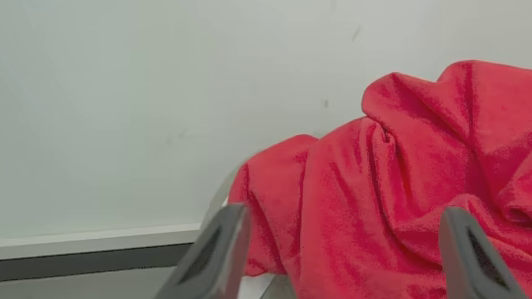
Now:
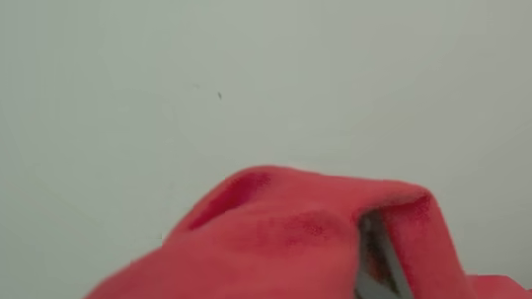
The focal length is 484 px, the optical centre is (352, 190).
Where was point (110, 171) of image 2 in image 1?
out of view
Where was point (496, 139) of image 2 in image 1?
out of view
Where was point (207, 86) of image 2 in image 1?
out of view
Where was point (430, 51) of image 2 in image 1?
out of view
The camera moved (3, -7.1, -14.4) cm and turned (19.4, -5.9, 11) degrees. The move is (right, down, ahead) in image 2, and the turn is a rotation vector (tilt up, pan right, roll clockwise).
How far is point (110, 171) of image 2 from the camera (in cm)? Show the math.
In image 1: out of view, so can't triangulate
Depth by eye: about 63.4 cm
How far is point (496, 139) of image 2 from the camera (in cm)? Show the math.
In image 1: out of view, so can't triangulate
Depth by eye: about 75.2 cm
